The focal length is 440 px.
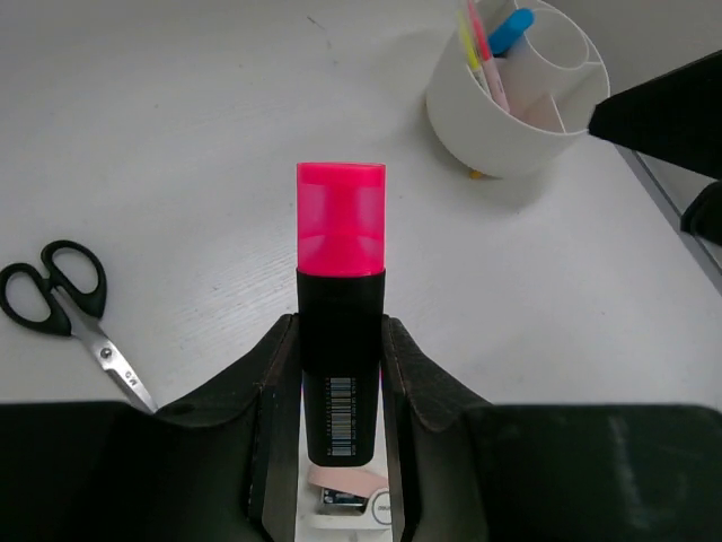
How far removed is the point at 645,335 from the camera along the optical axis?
43.7 centimetres

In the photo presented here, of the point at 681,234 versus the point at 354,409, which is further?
the point at 681,234

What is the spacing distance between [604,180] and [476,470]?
21.02 inches

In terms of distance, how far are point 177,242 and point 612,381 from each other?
402 millimetres

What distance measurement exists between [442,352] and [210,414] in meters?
0.32

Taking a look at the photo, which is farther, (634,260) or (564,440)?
(634,260)

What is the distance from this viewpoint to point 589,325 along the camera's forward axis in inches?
16.61

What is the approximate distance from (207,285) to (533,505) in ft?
1.09

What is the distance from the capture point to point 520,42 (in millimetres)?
345

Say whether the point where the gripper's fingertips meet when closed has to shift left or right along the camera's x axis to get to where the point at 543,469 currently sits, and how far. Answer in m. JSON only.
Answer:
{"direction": "right", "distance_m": 0.018}

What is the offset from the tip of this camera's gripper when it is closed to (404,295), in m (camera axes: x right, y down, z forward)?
(0.040, -0.001, 0.228)

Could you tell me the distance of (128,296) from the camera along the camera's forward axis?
1.038 feet

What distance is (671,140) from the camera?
0.17 metres

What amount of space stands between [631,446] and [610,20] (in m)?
0.66

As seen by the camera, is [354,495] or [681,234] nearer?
[354,495]

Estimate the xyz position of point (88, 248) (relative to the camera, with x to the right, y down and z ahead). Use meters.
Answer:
(-0.200, -0.021, 0.318)

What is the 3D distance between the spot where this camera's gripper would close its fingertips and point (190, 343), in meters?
0.21

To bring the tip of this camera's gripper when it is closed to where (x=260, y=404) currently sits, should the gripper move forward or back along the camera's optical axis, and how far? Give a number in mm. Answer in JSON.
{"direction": "back", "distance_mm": 73}

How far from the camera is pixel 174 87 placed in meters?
0.38

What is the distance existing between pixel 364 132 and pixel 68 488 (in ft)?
1.36

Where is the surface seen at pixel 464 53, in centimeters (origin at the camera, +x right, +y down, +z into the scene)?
(7.9, -17.7, 34.7)

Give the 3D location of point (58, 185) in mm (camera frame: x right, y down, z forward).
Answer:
(-228, -68, 325)

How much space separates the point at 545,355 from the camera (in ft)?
1.31

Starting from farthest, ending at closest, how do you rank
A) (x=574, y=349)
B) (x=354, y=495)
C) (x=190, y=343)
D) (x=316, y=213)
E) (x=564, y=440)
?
(x=574, y=349) > (x=190, y=343) > (x=354, y=495) > (x=316, y=213) > (x=564, y=440)

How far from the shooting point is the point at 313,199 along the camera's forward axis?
12.2 cm

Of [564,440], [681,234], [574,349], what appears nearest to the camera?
[564,440]

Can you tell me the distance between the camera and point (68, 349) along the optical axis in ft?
0.97
